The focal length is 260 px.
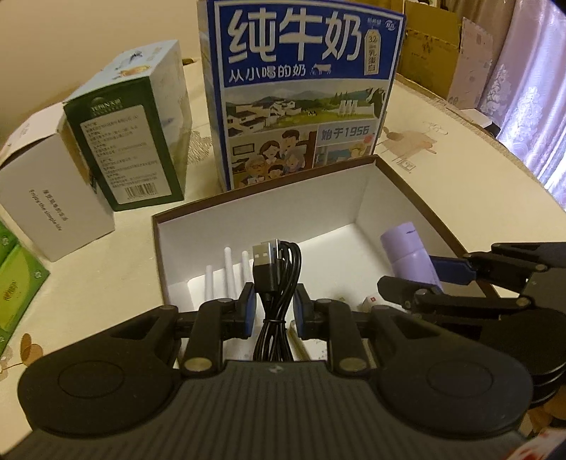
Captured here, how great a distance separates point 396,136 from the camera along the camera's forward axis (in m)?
0.525

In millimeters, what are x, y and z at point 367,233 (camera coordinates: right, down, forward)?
(123, 10, 340)

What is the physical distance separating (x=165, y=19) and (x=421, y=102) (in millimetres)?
923

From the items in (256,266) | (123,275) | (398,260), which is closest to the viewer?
(256,266)

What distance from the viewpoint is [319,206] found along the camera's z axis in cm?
29.7

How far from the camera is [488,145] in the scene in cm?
56.2

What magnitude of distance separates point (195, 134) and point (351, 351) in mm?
522

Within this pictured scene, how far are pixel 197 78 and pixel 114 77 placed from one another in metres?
0.545

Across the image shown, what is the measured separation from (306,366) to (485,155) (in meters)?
0.756

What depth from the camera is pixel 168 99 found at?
320mm

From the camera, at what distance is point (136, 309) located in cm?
27.3

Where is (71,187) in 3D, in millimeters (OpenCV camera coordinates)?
(-261, -49, 261)

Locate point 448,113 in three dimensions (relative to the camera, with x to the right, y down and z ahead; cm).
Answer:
(55.5, -35.8, 65.9)

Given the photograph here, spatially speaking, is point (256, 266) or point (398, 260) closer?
point (256, 266)

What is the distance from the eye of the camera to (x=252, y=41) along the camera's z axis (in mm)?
198

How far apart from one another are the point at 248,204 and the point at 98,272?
0.788 ft

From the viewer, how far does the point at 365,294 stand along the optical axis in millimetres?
292

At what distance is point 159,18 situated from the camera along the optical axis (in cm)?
64.7

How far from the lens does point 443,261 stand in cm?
15.9

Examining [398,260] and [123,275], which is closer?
[398,260]

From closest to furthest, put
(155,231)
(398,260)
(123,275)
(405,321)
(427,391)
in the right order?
1. (427,391)
2. (405,321)
3. (398,260)
4. (155,231)
5. (123,275)

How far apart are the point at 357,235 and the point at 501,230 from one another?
0.315m

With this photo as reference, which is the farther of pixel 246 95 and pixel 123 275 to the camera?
pixel 123 275
